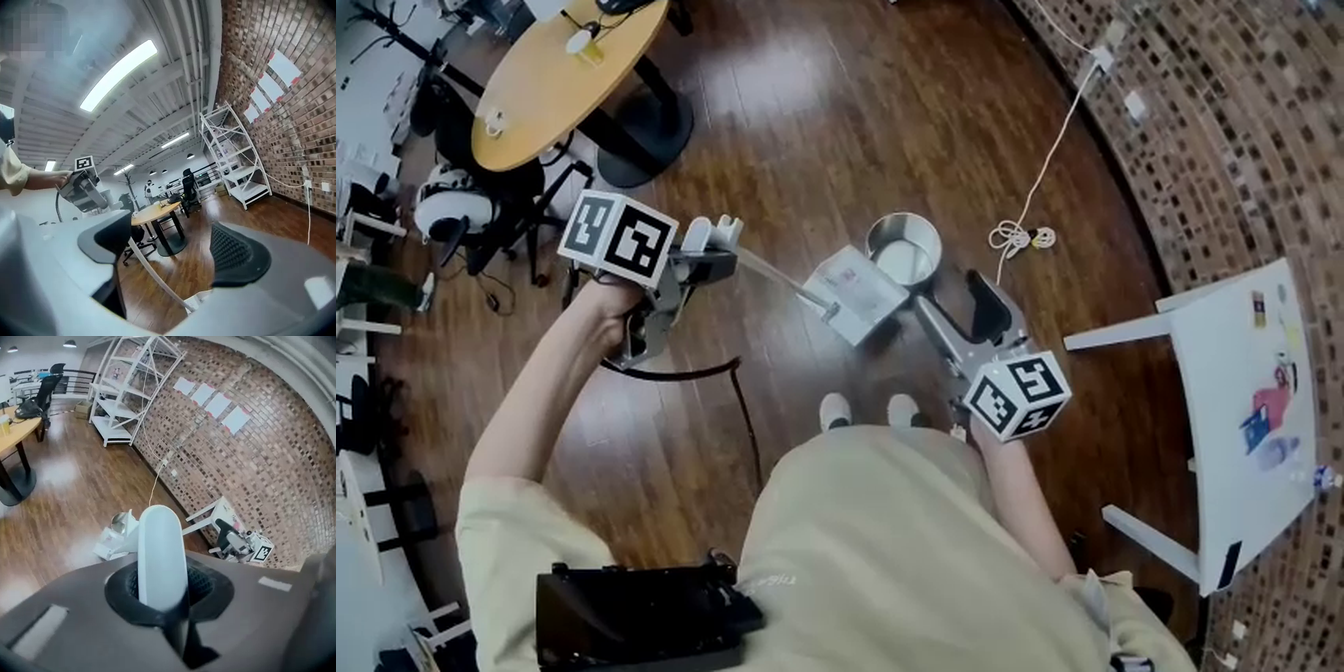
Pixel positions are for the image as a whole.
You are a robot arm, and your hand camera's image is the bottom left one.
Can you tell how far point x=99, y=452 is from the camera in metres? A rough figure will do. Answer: 1.4
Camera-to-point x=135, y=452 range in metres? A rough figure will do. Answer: 1.9
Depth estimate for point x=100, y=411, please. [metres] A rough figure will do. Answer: 1.8
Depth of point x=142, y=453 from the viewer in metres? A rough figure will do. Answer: 1.8
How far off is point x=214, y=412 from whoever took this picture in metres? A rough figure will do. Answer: 0.9
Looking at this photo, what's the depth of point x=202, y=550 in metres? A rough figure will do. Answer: 1.6
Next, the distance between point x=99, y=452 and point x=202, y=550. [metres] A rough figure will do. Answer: 2.4
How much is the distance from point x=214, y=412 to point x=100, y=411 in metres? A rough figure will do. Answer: 2.9
